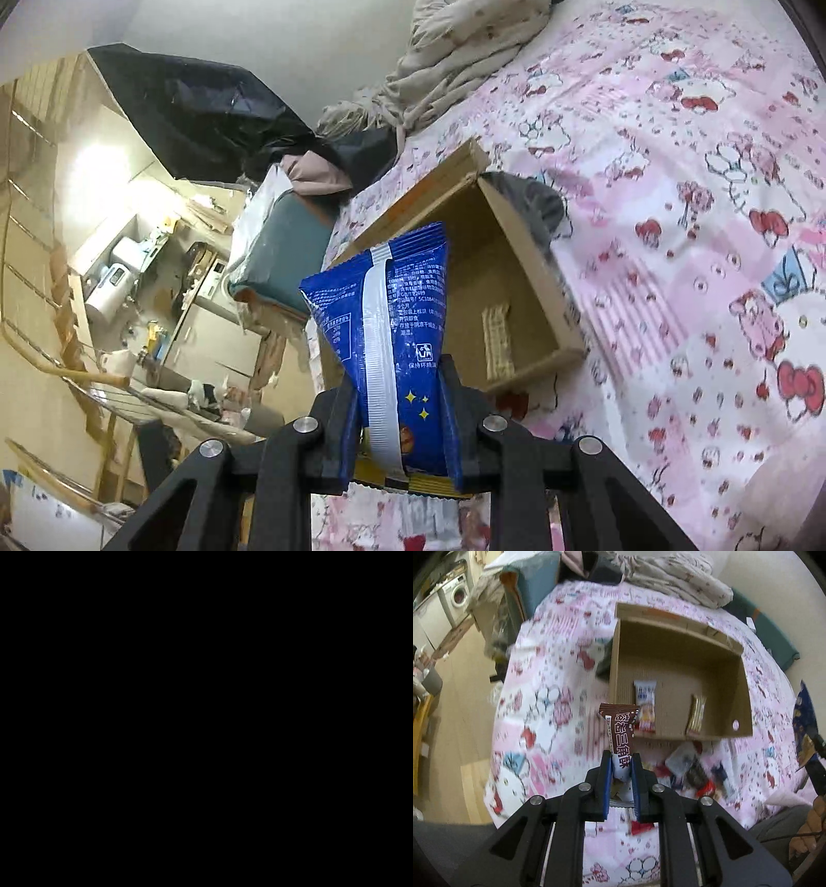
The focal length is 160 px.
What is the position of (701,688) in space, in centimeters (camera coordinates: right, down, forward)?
(19.3, -6.8, 33.9)

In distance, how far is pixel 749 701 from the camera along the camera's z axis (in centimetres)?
24.6

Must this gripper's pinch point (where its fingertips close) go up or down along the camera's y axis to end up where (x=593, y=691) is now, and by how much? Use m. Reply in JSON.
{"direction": "up", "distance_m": 0.086}

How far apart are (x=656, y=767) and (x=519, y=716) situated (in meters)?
0.28

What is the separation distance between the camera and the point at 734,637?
0.59 metres

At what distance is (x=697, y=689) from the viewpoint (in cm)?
33.6

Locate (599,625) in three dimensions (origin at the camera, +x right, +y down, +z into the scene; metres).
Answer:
(-0.065, -0.275, 0.425)

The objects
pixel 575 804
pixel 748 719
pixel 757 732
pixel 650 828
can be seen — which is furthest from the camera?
pixel 757 732

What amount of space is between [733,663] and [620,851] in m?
0.44

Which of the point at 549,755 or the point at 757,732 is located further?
the point at 757,732

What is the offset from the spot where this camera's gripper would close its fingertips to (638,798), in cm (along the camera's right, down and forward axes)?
(1.0, 0.7, -5.7)

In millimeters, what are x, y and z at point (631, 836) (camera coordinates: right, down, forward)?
(18, 194, 205)

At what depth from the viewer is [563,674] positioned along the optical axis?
0.32 metres

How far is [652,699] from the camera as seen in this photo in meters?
0.30

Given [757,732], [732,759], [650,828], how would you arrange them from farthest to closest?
[757,732] → [732,759] → [650,828]

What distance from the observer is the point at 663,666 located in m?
0.33

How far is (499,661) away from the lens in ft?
1.74

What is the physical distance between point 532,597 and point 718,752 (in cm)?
67.5

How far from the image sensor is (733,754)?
0.995ft

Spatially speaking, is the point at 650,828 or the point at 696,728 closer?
the point at 650,828

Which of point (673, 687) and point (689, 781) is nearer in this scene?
point (689, 781)

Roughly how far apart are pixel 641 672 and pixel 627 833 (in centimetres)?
30.4

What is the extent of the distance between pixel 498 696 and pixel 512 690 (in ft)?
2.20

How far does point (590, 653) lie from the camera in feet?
1.17

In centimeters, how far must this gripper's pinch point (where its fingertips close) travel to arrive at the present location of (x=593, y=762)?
14.0

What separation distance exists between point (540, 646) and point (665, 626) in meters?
0.31

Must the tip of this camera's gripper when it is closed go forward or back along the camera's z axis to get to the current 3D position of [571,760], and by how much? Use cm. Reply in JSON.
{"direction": "forward", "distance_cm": 11.8}
